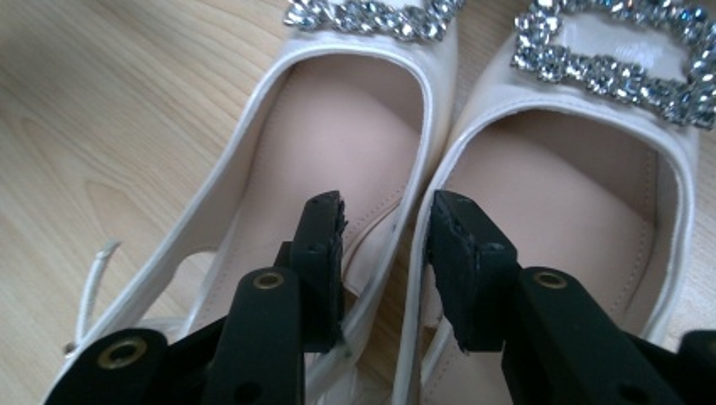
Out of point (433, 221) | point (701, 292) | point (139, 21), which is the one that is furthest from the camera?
point (139, 21)

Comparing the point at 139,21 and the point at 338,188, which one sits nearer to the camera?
the point at 338,188

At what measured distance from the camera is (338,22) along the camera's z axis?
0.115 meters

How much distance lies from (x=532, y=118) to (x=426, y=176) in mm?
64

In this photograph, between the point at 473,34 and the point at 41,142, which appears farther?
the point at 41,142

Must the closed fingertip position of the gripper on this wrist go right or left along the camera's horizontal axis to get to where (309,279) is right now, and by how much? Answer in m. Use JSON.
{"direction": "left", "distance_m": 0.018}

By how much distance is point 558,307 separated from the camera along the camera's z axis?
61 millimetres

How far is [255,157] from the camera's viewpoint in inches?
6.55

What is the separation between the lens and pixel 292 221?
161 millimetres

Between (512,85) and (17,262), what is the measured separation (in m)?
0.253

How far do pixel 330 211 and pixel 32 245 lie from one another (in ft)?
0.649

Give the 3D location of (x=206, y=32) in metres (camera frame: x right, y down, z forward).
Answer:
(-0.075, -0.084, 0.182)

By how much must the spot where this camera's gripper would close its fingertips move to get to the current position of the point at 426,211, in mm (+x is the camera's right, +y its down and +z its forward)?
(10, -4, -12)

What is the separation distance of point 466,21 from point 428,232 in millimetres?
105

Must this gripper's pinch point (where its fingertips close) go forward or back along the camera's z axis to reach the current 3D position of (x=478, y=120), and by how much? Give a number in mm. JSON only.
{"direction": "back", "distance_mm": 20}

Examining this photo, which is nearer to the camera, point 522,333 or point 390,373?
point 522,333

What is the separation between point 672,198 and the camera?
118mm

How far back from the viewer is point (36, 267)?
19.3cm

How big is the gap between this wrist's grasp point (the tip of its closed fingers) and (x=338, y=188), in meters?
0.048

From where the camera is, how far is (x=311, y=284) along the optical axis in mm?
74

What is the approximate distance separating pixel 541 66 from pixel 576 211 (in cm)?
6.3

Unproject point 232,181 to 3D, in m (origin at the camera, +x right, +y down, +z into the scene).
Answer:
(-0.054, -0.009, 0.159)

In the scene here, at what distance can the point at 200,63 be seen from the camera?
0.181 m

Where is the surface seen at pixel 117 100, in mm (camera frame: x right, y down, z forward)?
(-125, -53, 191)

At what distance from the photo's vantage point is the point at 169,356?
2.30 inches

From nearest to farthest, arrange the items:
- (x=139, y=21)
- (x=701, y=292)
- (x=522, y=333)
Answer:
(x=522, y=333) < (x=701, y=292) < (x=139, y=21)

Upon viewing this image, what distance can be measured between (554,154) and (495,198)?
0.028 meters
